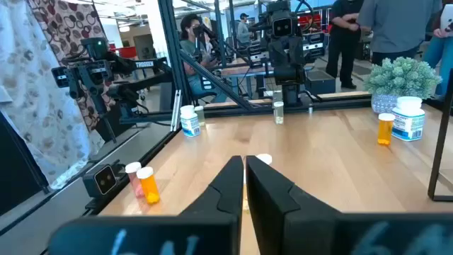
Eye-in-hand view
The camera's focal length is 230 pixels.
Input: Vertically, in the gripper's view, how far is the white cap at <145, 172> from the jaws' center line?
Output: down 144 mm
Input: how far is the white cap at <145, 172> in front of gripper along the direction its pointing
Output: 230 mm
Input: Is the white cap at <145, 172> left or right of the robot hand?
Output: left
